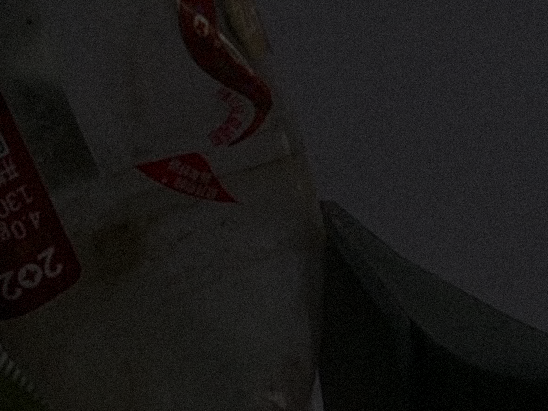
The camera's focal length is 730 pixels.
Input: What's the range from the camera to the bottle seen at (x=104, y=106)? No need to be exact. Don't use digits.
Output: Eleven centimetres.
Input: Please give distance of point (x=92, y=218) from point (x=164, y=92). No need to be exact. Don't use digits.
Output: Two centimetres.
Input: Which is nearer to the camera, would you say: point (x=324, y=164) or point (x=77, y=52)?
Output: Point (x=77, y=52).
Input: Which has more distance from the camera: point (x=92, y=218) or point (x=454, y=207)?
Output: Point (x=454, y=207).
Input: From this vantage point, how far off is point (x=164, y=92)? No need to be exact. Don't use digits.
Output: Eleven centimetres.
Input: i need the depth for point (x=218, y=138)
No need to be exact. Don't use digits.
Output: Eleven centimetres.
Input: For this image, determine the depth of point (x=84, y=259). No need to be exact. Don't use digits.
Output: Eleven centimetres.
